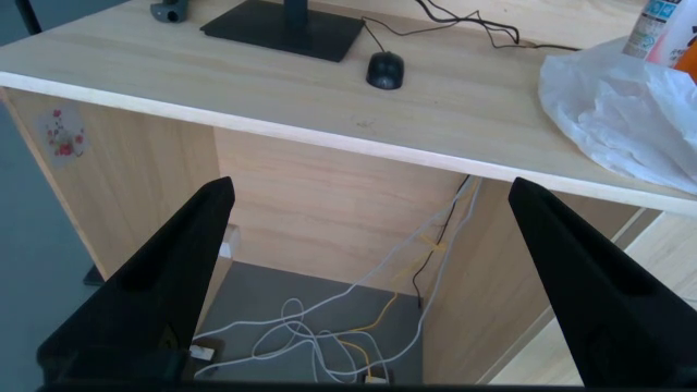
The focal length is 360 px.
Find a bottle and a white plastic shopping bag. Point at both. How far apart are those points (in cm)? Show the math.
Bottle: pixel (664, 33), depth: about 40.5 cm
White plastic shopping bag: pixel (618, 99), depth: about 39.0 cm
Offset in the image plane: about 10.0 cm
Depth offset = 40.5 - 39.0 = 1.5 cm
Total distance = sqrt(offset in the image plane^2 + depth offset^2) = sqrt(10.0^2 + 1.5^2) = 10.1 cm
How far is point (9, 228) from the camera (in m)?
1.23
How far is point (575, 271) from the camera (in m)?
0.10
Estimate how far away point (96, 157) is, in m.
0.56
